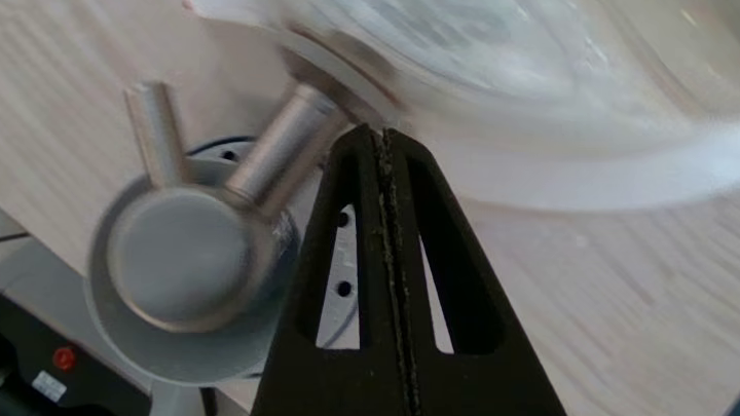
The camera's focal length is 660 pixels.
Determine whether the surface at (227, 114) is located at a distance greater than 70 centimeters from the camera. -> no
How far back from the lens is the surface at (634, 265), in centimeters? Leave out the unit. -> 38.0
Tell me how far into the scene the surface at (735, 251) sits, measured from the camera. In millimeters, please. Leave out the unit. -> 381
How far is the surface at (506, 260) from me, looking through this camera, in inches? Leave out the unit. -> 14.9
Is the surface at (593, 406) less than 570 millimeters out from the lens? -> yes
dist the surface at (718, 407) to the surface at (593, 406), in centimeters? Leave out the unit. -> 6.6
